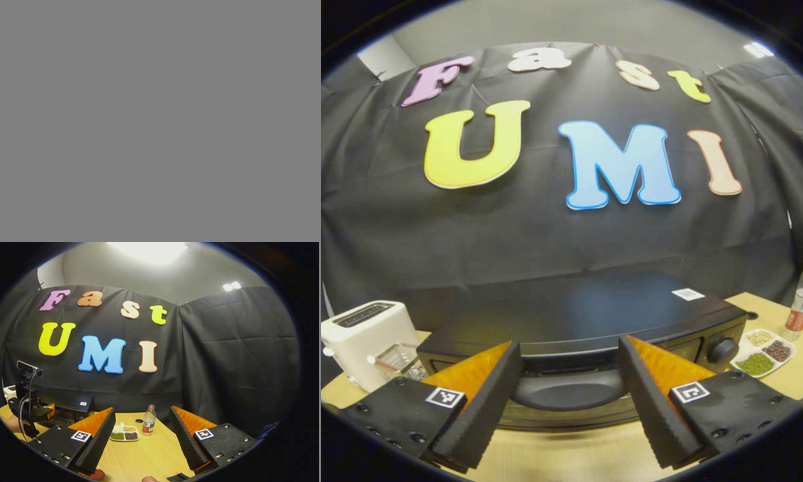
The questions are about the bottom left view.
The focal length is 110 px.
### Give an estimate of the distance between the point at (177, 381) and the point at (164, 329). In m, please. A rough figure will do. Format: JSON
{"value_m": 0.57}

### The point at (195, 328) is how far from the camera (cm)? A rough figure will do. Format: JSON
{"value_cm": 96}

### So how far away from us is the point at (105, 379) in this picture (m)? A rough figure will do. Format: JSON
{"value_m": 0.67}

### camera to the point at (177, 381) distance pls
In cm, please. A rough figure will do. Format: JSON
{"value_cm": 93}

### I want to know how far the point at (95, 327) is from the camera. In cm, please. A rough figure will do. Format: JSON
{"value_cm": 67}

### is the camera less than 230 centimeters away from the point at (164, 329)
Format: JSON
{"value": true}

